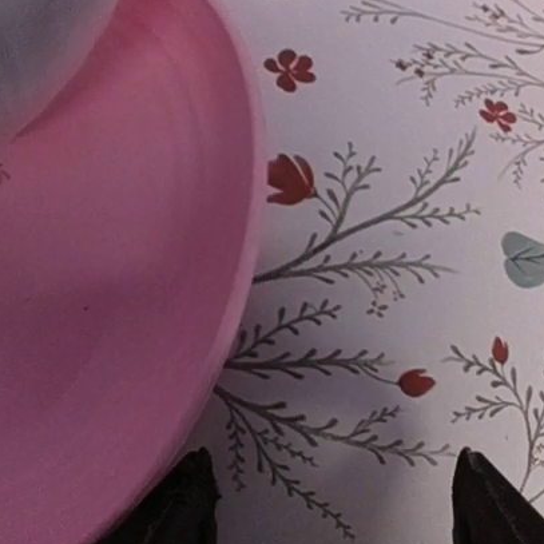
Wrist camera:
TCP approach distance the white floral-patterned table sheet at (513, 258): 0.06 meters
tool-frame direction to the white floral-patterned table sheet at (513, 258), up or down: up
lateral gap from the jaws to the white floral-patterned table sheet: right: 0.06 meters
